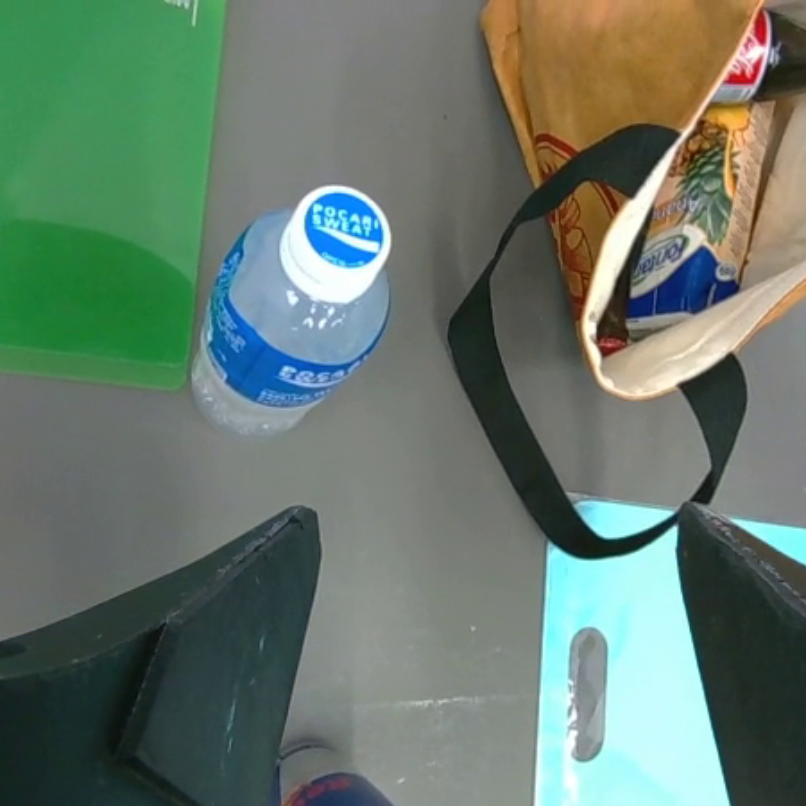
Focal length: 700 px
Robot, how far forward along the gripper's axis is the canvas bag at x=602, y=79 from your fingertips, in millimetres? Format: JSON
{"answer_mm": 291}
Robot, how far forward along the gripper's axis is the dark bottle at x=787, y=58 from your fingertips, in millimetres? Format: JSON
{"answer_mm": 386}
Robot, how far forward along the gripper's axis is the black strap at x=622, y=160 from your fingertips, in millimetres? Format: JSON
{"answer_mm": 199}
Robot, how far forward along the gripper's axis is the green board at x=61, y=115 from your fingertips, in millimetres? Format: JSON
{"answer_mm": 279}
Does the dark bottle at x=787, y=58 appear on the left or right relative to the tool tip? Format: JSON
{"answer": "right"}
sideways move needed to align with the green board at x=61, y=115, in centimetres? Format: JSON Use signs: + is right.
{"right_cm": -23.0}
